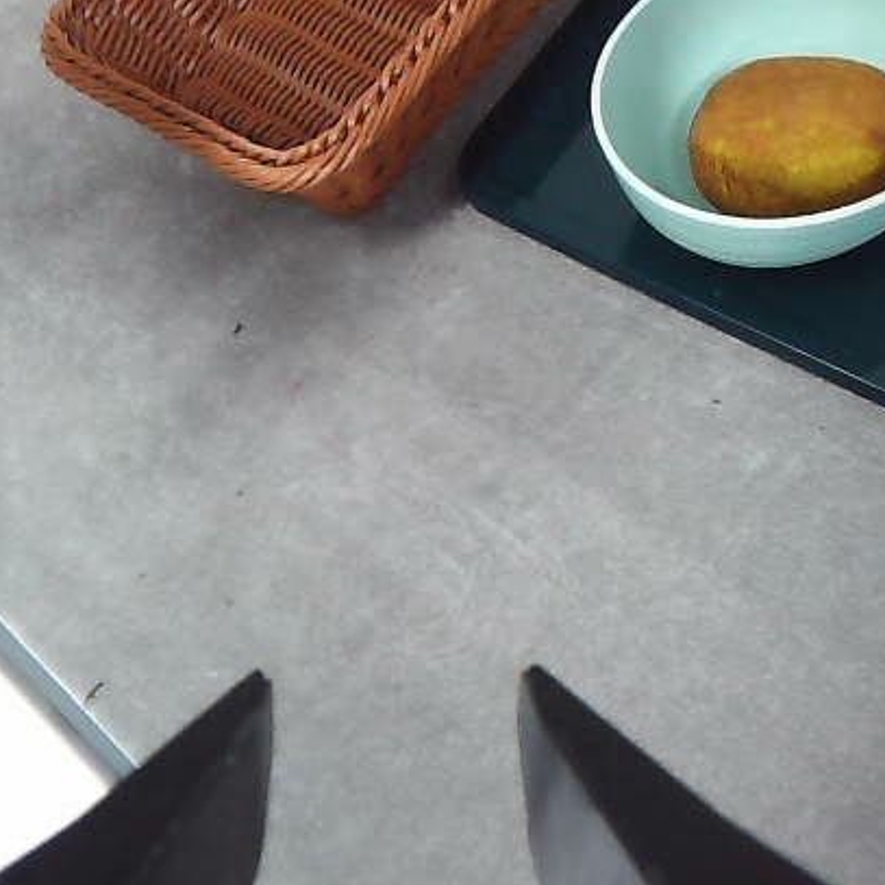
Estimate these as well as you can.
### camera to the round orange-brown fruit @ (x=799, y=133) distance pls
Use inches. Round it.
about 13 inches

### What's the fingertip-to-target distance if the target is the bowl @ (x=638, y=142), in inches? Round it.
about 11 inches

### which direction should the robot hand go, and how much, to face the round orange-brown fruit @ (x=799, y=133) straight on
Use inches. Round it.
right by 5 inches / up by 2 inches

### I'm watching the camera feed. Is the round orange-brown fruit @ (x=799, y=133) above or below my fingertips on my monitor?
above

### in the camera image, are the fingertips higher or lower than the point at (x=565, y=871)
higher

